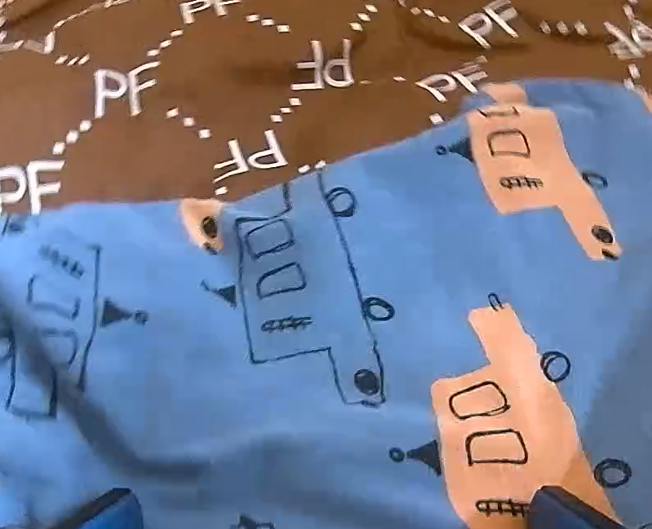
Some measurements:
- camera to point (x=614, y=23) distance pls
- I'd estimate 0.268 metres.
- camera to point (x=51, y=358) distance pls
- I'd estimate 0.164 metres.
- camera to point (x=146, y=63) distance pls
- I'd estimate 0.276 metres.
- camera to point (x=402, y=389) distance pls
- I'd estimate 0.166 metres.
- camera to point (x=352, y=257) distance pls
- I'd estimate 0.197 metres.
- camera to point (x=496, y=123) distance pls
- I'd estimate 0.220 metres.
